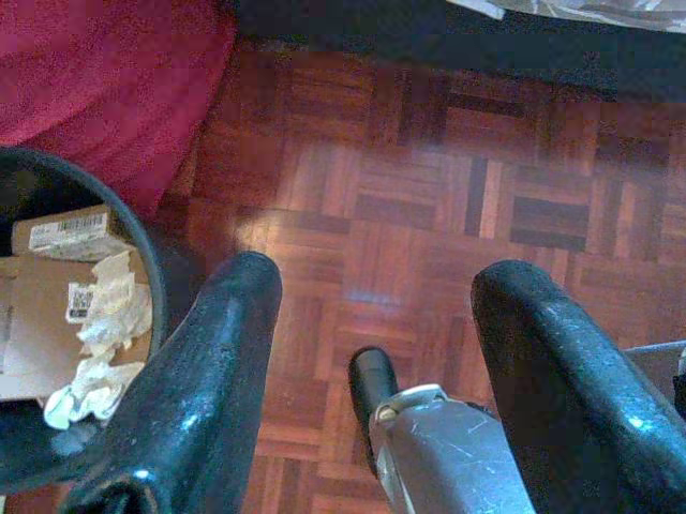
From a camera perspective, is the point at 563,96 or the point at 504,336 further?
the point at 563,96

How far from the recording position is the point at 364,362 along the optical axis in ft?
2.07

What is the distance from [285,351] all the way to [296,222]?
0.20m

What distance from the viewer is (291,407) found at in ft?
2.18

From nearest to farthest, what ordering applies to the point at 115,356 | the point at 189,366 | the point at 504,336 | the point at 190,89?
the point at 189,366 < the point at 504,336 < the point at 115,356 < the point at 190,89

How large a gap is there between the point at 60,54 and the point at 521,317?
0.45 metres

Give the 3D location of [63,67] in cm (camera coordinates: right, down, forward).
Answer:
(-25.3, -17.2, 38.7)

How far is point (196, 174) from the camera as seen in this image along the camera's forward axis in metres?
0.67

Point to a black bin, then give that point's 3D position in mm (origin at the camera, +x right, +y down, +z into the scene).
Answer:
(65, 321), at (-334, 76, 516)

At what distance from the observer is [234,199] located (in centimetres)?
67.0

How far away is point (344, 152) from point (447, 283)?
259 millimetres

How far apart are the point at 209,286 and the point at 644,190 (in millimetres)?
808

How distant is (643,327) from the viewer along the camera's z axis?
69.1cm

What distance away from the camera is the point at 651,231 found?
2.284ft

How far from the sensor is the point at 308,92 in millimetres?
675

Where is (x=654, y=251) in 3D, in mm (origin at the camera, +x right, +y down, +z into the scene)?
(501, -12, 696)

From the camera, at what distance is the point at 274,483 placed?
66.3 cm

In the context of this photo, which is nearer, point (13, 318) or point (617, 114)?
point (13, 318)
